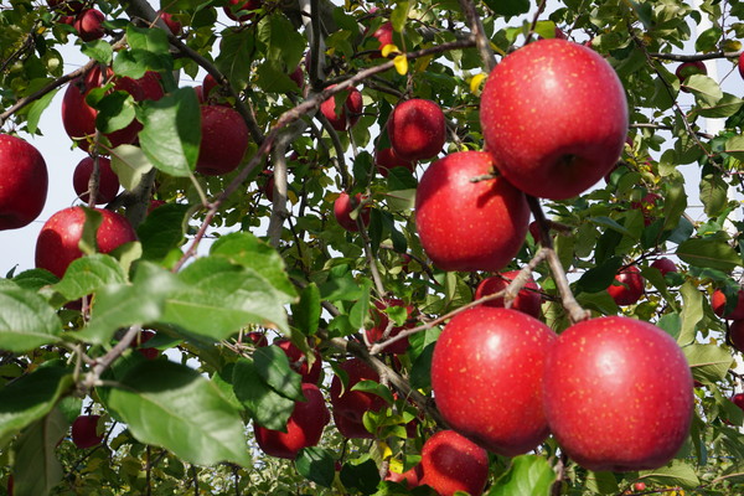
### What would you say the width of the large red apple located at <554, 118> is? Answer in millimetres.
around 87 mm

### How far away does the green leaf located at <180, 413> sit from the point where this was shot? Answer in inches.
around 18.6 in

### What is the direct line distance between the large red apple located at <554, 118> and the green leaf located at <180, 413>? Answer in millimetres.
around 277 mm

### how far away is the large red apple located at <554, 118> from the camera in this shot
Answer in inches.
around 23.0 in

